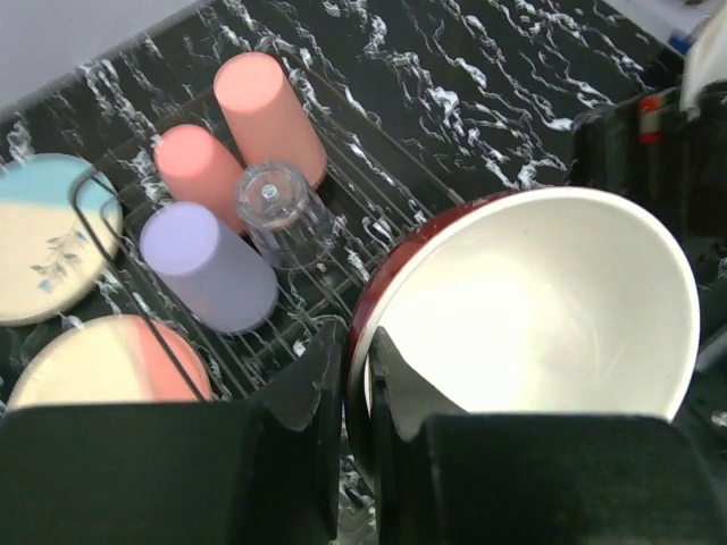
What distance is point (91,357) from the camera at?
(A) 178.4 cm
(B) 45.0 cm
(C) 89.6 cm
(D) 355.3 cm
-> B
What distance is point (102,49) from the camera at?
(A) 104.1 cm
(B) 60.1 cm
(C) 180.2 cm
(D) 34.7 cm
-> B
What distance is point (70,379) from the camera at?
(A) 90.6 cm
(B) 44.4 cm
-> B
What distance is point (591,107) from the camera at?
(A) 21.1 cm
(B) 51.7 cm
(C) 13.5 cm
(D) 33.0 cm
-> B
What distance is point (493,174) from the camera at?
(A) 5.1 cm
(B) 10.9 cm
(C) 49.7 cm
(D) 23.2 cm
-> C
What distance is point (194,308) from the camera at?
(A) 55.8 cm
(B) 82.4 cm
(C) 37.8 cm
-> C
